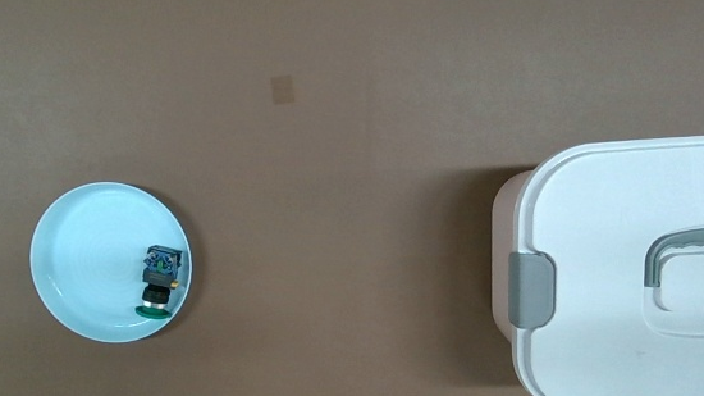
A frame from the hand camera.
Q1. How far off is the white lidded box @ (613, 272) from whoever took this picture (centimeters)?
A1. 41.1cm

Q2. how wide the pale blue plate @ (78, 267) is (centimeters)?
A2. 18.3cm

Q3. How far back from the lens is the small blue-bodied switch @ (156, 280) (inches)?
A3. 21.6in

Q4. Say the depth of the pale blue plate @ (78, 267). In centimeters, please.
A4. 57.4cm

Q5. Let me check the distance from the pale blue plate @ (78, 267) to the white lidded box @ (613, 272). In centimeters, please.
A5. 54.4cm

